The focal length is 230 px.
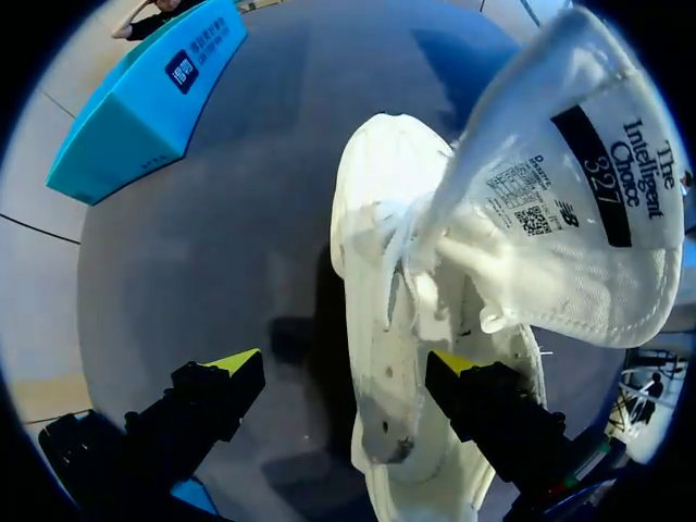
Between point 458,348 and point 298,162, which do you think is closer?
point 458,348

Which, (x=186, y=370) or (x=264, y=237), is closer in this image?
(x=186, y=370)

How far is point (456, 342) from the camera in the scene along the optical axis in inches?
5.26

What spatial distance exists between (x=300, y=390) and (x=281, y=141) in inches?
8.79

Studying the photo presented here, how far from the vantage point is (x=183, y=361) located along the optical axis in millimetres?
169

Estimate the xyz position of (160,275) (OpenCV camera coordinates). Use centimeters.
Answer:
(-19.4, 1.0, 18.3)

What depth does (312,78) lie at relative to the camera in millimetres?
208

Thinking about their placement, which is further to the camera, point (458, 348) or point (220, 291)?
point (220, 291)

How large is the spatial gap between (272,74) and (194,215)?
0.706 ft

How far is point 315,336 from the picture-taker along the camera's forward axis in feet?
0.546

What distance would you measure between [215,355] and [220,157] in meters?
0.197

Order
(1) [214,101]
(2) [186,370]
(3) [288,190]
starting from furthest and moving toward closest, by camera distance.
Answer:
(1) [214,101] → (3) [288,190] → (2) [186,370]

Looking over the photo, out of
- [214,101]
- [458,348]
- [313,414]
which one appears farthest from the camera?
[214,101]

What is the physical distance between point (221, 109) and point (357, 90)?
173mm

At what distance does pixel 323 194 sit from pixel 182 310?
0.171 m

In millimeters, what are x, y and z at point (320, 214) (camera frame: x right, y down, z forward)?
(-20, -41, 179)

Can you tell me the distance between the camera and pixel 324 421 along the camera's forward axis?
0.155 meters

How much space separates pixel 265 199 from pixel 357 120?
0.117 meters

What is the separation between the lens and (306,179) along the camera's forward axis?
185 millimetres

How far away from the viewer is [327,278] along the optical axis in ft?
0.565

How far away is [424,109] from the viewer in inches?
7.54

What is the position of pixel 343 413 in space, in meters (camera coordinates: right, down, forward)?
(-0.002, 0.117, 0.156)

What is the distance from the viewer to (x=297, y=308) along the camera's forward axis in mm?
170
